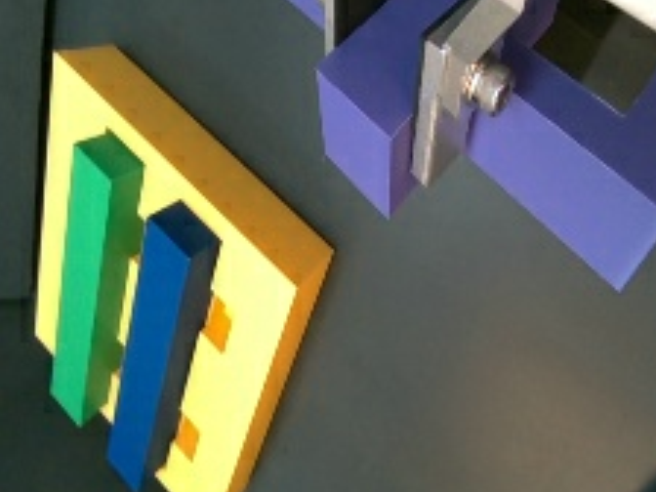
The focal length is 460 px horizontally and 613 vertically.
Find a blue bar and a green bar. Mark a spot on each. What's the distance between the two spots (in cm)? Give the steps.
Blue bar: at (171, 308), depth ≈ 30.5 cm
Green bar: at (103, 229), depth ≈ 31.8 cm
Offset in the image plane ≈ 6.6 cm
Depth offset = 31.8 - 30.5 = 1.3 cm
Distance = √(offset in the image plane² + depth offset²) = √(6.6² + 1.3²) = 6.7 cm
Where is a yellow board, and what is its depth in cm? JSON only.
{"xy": [270, 267], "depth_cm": 29.5}
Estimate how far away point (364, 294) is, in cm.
33.6
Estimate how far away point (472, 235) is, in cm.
29.1
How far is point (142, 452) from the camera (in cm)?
36.3
